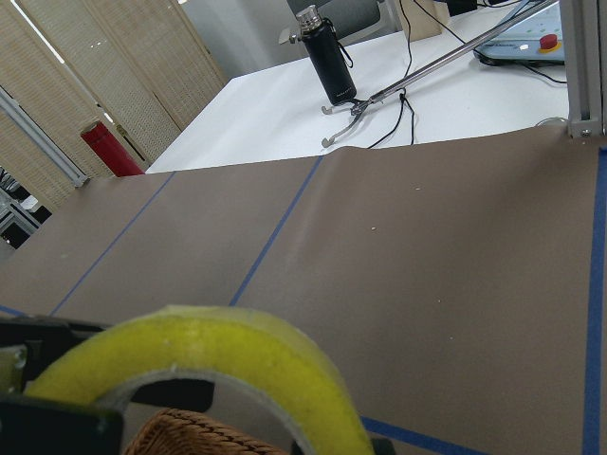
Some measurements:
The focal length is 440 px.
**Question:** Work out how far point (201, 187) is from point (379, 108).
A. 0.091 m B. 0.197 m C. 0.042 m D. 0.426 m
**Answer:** D.

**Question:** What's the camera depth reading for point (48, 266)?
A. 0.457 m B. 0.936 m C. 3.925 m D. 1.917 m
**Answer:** B.

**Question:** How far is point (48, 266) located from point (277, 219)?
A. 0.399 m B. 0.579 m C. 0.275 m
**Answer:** B.

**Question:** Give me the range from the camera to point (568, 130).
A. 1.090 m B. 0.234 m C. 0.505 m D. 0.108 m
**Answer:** C.

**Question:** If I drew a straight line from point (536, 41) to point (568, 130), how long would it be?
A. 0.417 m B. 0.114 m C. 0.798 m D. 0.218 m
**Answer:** A.

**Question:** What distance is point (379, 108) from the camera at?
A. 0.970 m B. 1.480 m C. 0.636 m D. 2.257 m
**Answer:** A.

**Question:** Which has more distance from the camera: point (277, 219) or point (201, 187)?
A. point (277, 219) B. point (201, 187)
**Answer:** B.

